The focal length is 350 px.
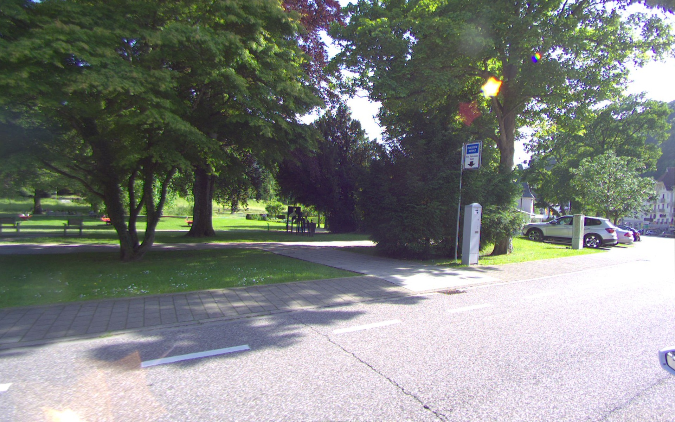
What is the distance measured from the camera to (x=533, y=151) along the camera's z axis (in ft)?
228

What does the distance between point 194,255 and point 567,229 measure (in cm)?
1951

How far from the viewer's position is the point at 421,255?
1170 centimetres

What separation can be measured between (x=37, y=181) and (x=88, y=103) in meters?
1.78

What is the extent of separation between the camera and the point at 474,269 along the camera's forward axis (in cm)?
914

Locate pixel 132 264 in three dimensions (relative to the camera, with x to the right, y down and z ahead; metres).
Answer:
(-5.30, 1.25, 8.83)

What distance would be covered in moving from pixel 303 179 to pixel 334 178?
272cm

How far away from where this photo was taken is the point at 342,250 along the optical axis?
1312cm

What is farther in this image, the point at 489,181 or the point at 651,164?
the point at 651,164

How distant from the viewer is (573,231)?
55.4 ft

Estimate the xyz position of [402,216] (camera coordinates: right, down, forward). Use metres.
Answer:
(2.00, 0.08, 11.07)

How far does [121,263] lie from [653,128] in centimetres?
6327

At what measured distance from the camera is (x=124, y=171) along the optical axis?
10.3 m

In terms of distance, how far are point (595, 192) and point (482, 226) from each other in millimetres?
18536

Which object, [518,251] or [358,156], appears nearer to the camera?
[518,251]

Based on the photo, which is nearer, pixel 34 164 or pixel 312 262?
pixel 34 164

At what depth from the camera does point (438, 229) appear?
1106 cm

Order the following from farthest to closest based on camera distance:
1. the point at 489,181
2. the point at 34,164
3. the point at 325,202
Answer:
the point at 325,202 > the point at 489,181 > the point at 34,164

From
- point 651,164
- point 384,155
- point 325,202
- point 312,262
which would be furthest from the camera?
point 651,164

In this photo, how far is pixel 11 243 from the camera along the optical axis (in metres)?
12.7

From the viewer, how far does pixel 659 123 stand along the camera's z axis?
149 feet

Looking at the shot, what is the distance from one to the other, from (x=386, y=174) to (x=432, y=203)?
243 centimetres

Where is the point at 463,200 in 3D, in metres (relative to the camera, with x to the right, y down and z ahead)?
(4.04, -0.40, 11.31)
